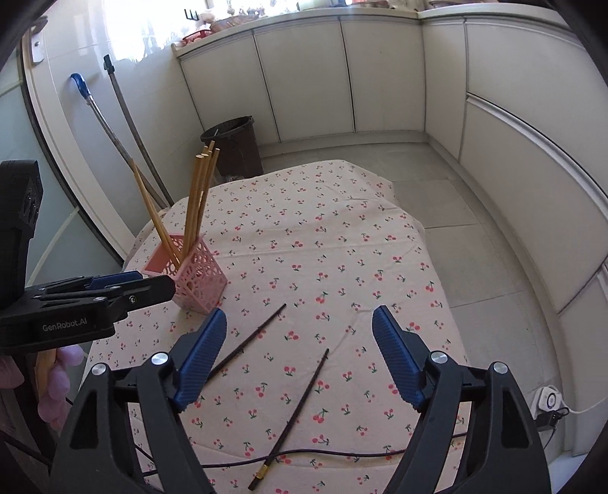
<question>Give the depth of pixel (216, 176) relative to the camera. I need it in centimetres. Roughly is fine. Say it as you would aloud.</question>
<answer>one hundred two centimetres</answer>
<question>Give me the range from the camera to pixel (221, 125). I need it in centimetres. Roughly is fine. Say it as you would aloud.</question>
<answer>one hundred one centimetres</answer>
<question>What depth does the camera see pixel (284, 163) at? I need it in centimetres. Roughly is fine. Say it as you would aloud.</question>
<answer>one hundred seventeen centimetres</answer>
